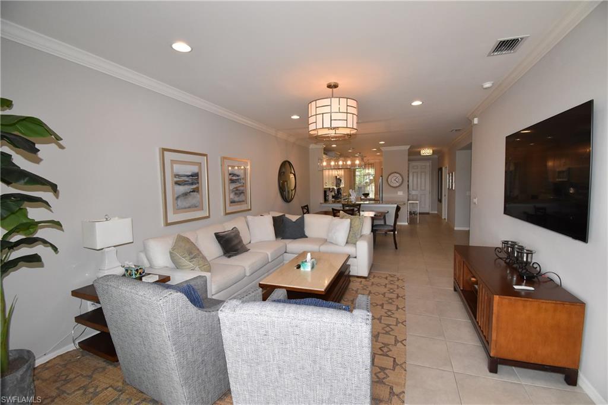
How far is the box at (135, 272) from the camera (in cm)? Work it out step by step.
Endpoints: (124, 271), (145, 272)
Physical span ≈ 23.5 cm
Span in pixels = √((145 − 124)² + (272 − 271)²) = 21 px
Focal length ≈ 250 px
Distance from the camera = focal length × physical span / span in pixels = 250 × 23.5 / 21 = 279.8 cm
